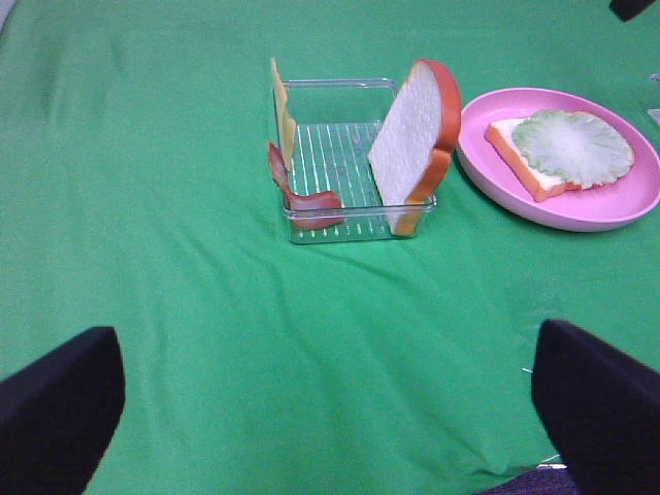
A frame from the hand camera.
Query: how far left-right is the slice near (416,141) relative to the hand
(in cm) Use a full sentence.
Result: The left/right displacement of the slice near (416,141) relative to the tool tip is 7.9 centimeters right.
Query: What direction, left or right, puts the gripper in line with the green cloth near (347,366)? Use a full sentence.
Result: With the gripper as reference, the green cloth near (347,366) sits to the right.
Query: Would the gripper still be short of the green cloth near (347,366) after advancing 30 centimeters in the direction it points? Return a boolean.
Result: False
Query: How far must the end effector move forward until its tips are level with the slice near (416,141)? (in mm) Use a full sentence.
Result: The remaining forward travel before the fingers are even with the slice near (416,141) is 326 millimeters.
